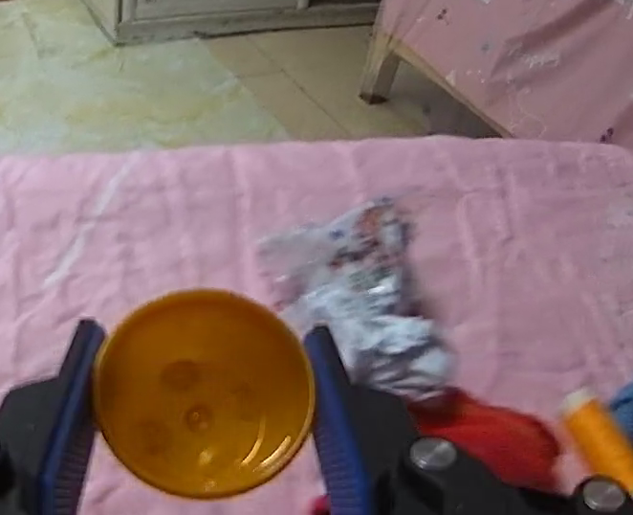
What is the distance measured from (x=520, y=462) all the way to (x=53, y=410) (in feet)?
0.45

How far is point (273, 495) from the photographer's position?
0.18m

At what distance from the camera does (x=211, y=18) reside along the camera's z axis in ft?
6.51

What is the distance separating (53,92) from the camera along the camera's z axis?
1.58 m

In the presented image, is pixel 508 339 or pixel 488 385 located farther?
pixel 508 339

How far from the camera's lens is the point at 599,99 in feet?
4.17

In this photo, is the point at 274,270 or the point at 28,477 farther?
the point at 274,270

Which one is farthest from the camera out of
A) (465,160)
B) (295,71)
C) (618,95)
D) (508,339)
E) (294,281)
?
(295,71)

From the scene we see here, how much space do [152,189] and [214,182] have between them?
0.03 metres

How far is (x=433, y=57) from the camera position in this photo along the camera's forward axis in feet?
5.30

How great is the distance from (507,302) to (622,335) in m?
0.07

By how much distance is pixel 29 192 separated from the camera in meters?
0.24

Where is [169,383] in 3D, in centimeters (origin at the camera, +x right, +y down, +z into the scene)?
(-2.7, 2.4, 10.8)

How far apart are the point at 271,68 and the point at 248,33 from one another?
0.871 ft

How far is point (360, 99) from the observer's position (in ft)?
6.30

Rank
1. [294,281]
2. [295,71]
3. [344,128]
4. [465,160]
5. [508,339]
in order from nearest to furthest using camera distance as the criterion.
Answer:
[294,281] → [508,339] → [465,160] → [344,128] → [295,71]

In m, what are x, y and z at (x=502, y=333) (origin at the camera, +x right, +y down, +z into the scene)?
(0.083, 0.034, 0.250)

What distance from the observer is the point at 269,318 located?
109mm

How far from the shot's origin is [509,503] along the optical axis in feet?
0.27

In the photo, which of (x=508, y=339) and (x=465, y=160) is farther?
(x=465, y=160)

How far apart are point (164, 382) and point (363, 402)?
1.47 inches

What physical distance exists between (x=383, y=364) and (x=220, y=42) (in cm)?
202.2

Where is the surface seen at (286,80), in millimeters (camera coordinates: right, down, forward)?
(-90, -582, 1898)
